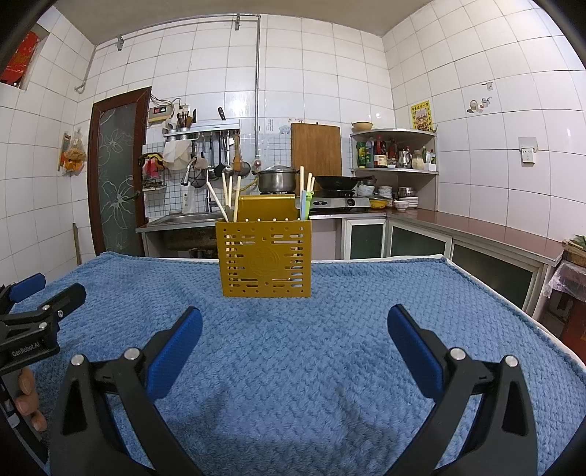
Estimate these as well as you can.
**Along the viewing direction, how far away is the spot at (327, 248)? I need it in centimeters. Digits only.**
140.7

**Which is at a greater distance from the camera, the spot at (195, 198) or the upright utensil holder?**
spot at (195, 198)

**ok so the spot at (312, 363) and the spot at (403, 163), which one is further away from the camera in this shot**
spot at (403, 163)

